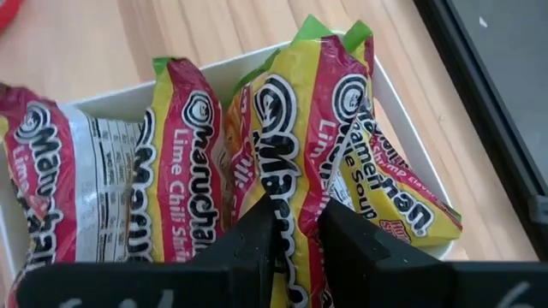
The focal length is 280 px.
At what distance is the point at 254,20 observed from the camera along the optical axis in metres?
0.254

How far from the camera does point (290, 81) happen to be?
0.284ft

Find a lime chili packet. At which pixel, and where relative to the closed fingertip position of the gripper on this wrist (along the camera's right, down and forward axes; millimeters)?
(291,172), offset (-5, -13, -22)

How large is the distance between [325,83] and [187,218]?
75 mm

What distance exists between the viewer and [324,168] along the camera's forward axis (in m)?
0.087

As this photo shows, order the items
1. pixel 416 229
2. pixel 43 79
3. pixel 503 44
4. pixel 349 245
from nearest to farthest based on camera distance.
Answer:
pixel 349 245 → pixel 416 229 → pixel 43 79 → pixel 503 44

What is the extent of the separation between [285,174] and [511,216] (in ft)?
0.890

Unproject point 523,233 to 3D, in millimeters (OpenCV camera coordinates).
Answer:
(225, 69, 247)

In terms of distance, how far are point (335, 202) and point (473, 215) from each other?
0.722 feet

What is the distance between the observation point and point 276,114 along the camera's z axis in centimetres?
8.8

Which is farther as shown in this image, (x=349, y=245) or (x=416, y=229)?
(x=416, y=229)

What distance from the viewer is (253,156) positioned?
10.1 cm

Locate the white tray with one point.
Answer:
(406, 145)

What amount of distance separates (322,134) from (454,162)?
0.227 metres

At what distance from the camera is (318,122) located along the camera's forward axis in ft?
0.280

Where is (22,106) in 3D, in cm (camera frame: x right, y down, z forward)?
(-10.3, -2.0, 11.4)

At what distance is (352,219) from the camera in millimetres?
80

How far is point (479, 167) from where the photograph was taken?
25.6 cm

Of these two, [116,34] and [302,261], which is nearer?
[302,261]
